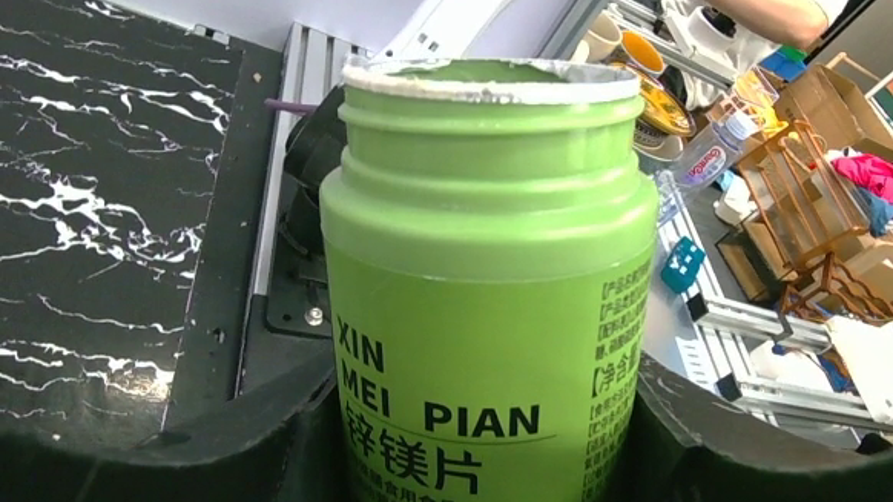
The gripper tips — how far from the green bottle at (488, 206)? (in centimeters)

8.3cm

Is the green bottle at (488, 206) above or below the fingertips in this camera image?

above

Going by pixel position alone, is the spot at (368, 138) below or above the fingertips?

above

